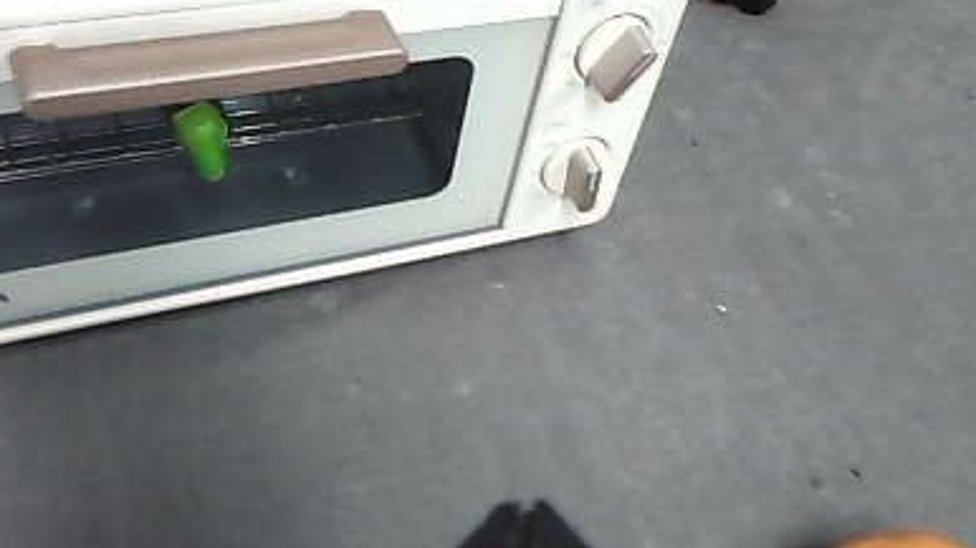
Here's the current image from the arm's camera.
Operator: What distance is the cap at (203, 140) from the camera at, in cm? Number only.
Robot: 47.5
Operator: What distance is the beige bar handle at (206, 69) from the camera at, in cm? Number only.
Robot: 39.9
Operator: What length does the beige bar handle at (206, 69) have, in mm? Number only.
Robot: 132
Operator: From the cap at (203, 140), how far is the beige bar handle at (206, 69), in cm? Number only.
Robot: 8.0
